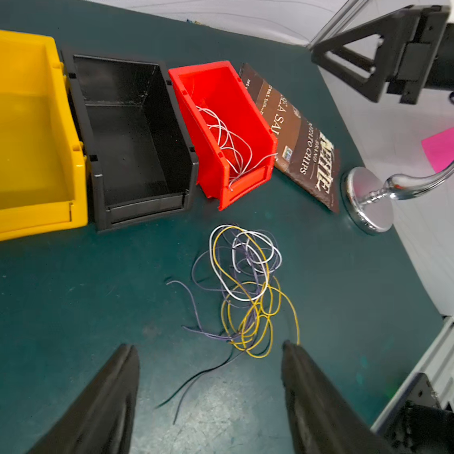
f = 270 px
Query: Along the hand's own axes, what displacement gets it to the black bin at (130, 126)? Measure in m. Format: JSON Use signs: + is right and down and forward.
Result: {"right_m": -0.110, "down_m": -0.013, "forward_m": 0.319}
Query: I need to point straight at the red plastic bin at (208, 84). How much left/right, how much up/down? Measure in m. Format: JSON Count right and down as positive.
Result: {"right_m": -0.003, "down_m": -0.059}
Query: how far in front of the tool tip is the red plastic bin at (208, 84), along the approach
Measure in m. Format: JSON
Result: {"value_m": 0.392}
